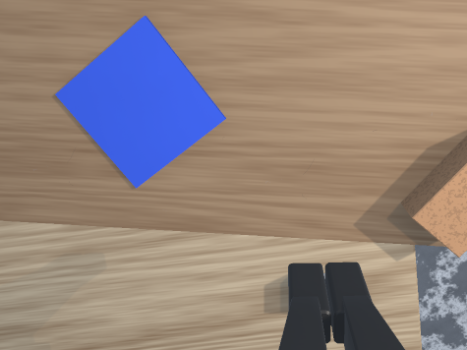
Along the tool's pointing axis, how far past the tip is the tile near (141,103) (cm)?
24.1 cm.
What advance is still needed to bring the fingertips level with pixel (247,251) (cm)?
23.7 cm.
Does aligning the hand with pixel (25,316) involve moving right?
No.
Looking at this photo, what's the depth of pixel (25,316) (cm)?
41.2 cm.
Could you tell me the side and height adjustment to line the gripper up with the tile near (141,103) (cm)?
Left 13.2 cm and up 1.5 cm.
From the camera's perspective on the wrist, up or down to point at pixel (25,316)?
Down.
